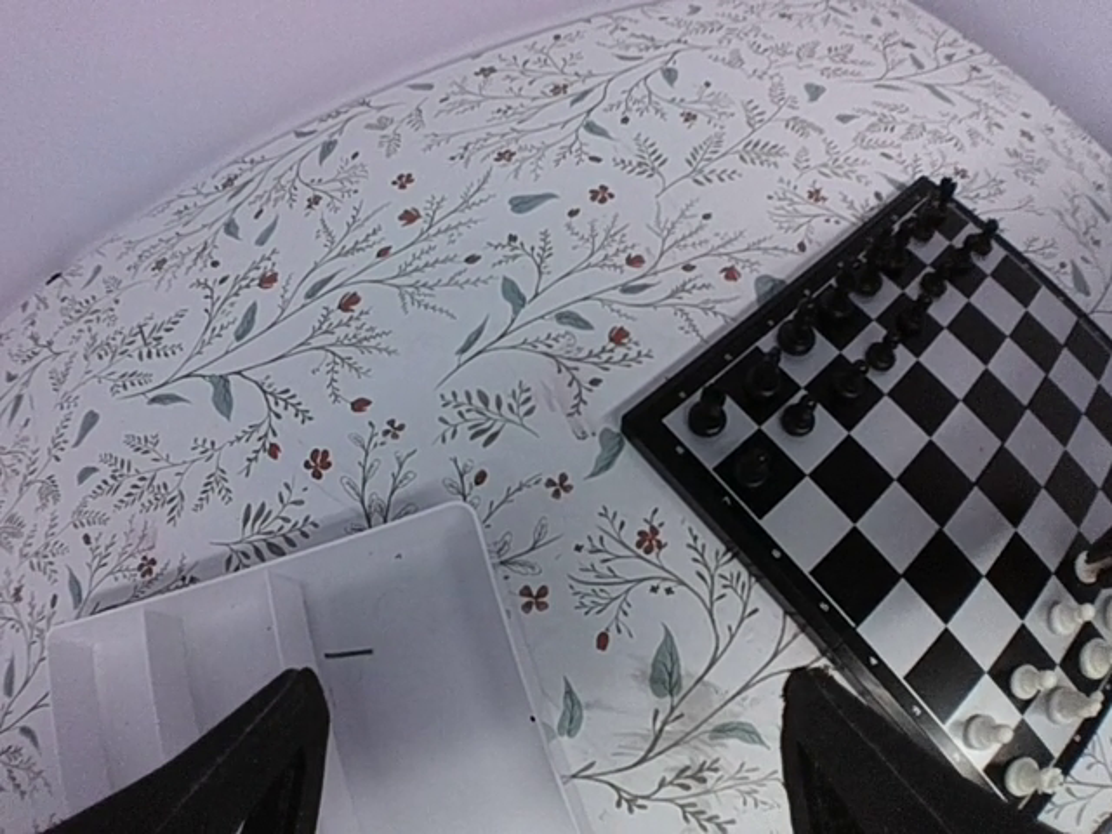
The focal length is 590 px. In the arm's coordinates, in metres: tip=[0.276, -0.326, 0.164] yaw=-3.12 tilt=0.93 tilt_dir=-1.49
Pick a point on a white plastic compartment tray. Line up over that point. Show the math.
White plastic compartment tray: at (435, 746)
Spot straight below the gripper: (585, 700)
Offset right in the image ≈ -0.066 m
Offset up in the image ≈ -0.023 m
Image right, in the arm's axes = (cos(yaw), sin(yaw)) = (cos(-3.12), sin(-3.12)) = (-1.000, -0.022)
Image up, in the arm's axes = (-sin(yaw), cos(yaw)) = (0.022, -1.000)
Move = offset right × image right + offset up × image up = -0.066 × (-1.000, -0.022) + (-0.023) × (0.022, -1.000) = (0.065, 0.024) m
Target = tip + move = (0.276, -0.326) + (0.065, 0.024) = (0.341, -0.302) m
Length of the move = √(0.065² + 0.024²) = 0.069 m
Lined up already (within 0.02 m)? 0.069 ≥ 0.02, so no
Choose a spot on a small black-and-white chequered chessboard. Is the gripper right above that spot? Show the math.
Small black-and-white chequered chessboard: at (921, 529)
Spot straight below the gripper: (585, 700)
Offset right in the image ≈ 0.156 m
Offset up in the image ≈ 0.060 m
Image right, in the arm's axes = (cos(yaw), sin(yaw)) = (cos(-3.12), sin(-3.12)) = (-1.000, -0.022)
Image up, in the arm's axes = (-sin(yaw), cos(yaw)) = (0.022, -1.000)
Move = offset right × image right + offset up × image up = 0.156 × (-1.000, -0.022) + 0.060 × (0.022, -1.000) = (-0.155, -0.063) m
Target = tip + move = (0.276, -0.326) + (-0.155, -0.063) = (0.121, -0.389) m
Length of the move = √((-0.155)² + (-0.063)²) = 0.167 m
Lined up (within 0.02 m)? 0.167 ≥ 0.02, so no
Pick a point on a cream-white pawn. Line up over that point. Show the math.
Cream-white pawn: at (1029, 681)
Spot straight below the gripper: (585, 700)
Offset right in the image ≈ 0.200 m
Offset up in the image ≈ -0.020 m (measured in the arm's xy plane; from this camera angle, the point appears above the landing spot)
Image right, in the arm's axes = (cos(yaw), sin(yaw)) = (cos(-3.12), sin(-3.12)) = (-1.000, -0.022)
Image up, in the arm's axes = (-sin(yaw), cos(yaw)) = (0.022, -1.000)
Move = offset right × image right + offset up × image up = 0.200 × (-1.000, -0.022) + (-0.020) × (0.022, -1.000) = (-0.200, 0.016) m
Target = tip + move = (0.276, -0.326) + (-0.200, 0.016) = (0.076, -0.310) m
Length of the move = √((-0.200)² + 0.016²) = 0.201 m
Lined up already (within 0.02 m)? 0.201 ≥ 0.02, so no
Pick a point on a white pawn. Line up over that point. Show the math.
White pawn: at (982, 734)
Spot straight below the gripper: (585, 700)
Offset right in the image ≈ 0.170 m
Offset up in the image ≈ -0.038 m
Image right, in the arm's axes = (cos(yaw), sin(yaw)) = (cos(-3.12), sin(-3.12)) = (-1.000, -0.022)
Image up, in the arm's axes = (-sin(yaw), cos(yaw)) = (0.022, -1.000)
Move = offset right × image right + offset up × image up = 0.170 × (-1.000, -0.022) + (-0.038) × (0.022, -1.000) = (-0.171, 0.034) m
Target = tip + move = (0.276, -0.326) + (-0.171, 0.034) = (0.105, -0.292) m
Length of the move = √((-0.171)² + 0.034²) = 0.174 m
Lined up already (within 0.02 m)? 0.174 ≥ 0.02, so no
